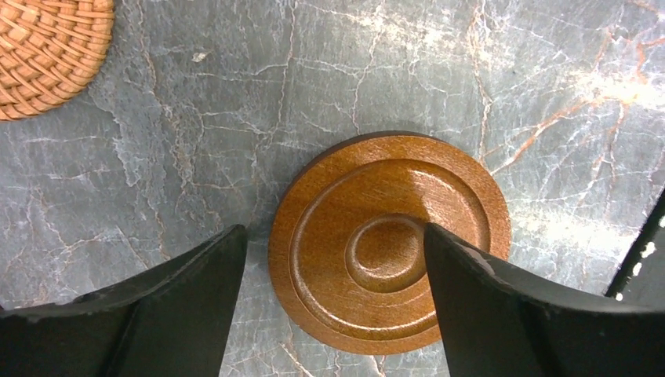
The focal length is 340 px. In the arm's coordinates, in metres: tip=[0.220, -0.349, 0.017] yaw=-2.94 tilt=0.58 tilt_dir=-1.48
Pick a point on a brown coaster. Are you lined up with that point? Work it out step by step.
Brown coaster: pixel (394, 181)
Where the gripper would land: (333, 231)
Error right in the picture: about 0.026 m
Error up in the picture: about 0.022 m
Picture right, in the arm's axes = (cos(yaw), sin(yaw)) = (cos(-2.94), sin(-2.94)) = (-0.980, -0.200)
Picture up, in the arm's axes = (-sin(yaw), cos(yaw)) = (0.200, -0.980)
Move = error right * picture right + error up * picture up = 0.026 * (-0.980, -0.200) + 0.022 * (0.200, -0.980) = (-0.021, -0.027) m
Target = tip + move = (0.220, -0.349) + (-0.021, -0.027) = (0.199, -0.376) m
Distance to move = sqrt((-0.021)^2 + (-0.027)^2) = 0.034 m
Lined up (within 0.02 m)? 0.034 >= 0.02, so no
